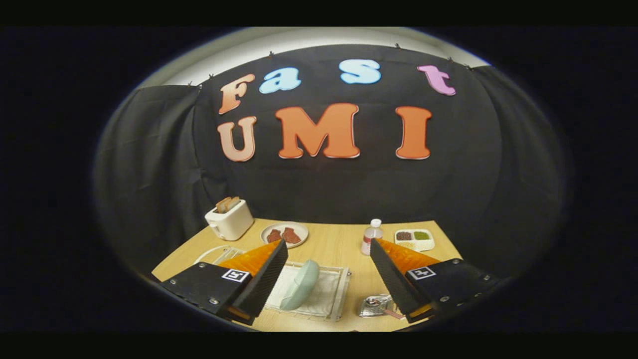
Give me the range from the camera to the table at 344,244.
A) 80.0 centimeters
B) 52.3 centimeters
B) 52.3 centimeters
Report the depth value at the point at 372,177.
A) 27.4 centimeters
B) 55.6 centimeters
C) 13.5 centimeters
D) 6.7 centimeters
B) 55.6 centimeters
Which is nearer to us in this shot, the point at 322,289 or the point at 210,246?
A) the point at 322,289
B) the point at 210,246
A) the point at 322,289
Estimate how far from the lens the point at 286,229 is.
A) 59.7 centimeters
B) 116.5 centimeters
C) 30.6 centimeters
A) 59.7 centimeters
